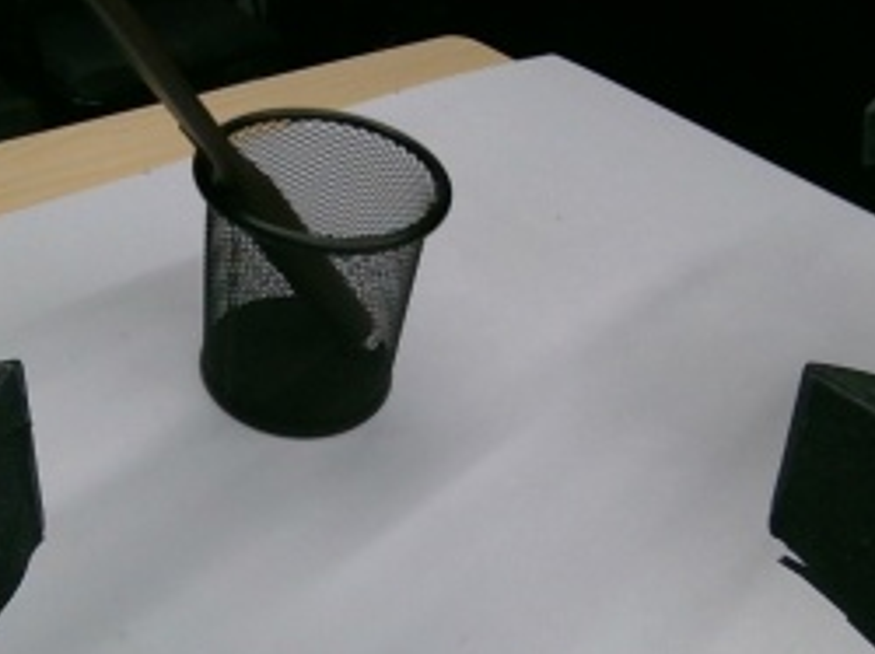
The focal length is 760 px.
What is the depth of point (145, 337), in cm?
33.5
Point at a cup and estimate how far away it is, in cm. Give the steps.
Pixel: (299, 340)
Edges: (322, 113), (322, 435)
Size in the image = 435 - 113 = 322 px
Physical size ≈ 12.6 cm
Depth = focal length × physical size / size in the image = 760 × 12.6 / 322 = 29.7 cm
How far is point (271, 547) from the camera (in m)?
0.27
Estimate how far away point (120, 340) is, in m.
0.33
